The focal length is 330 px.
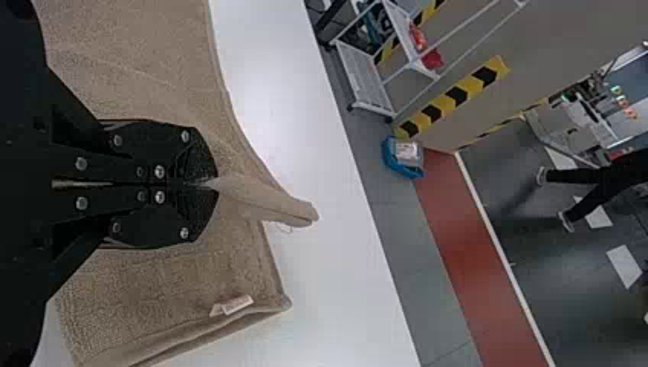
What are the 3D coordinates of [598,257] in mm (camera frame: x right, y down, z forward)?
(3698, 1038, 4511)

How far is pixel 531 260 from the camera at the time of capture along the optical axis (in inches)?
115.28

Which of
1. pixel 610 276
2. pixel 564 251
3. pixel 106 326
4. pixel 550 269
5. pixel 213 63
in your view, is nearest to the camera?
pixel 106 326

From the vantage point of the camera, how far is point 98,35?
30.3 cm

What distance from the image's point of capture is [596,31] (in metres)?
1.765

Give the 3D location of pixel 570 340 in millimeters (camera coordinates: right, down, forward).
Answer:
(1984, 1298, 2697)

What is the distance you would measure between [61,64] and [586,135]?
8396 millimetres

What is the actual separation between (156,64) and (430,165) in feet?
7.769

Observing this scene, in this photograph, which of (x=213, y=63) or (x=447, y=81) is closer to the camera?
(x=213, y=63)

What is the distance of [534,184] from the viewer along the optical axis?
4190 mm

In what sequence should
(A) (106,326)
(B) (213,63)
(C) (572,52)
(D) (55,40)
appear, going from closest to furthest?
1. (A) (106,326)
2. (D) (55,40)
3. (B) (213,63)
4. (C) (572,52)

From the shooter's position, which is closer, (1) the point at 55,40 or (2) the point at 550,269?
(1) the point at 55,40

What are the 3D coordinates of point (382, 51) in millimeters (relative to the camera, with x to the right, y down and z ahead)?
(404, -980, 2479)

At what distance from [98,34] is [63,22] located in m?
0.025

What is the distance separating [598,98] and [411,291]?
9.736 m

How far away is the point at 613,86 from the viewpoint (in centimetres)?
848.0

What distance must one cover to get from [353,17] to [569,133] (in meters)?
5.993

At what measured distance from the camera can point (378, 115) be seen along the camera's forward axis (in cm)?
233.4

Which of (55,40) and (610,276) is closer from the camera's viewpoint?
(55,40)

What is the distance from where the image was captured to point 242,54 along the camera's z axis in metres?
0.450

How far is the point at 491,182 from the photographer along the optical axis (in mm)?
3202

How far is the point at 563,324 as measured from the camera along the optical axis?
2734 millimetres

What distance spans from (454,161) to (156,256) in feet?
9.437
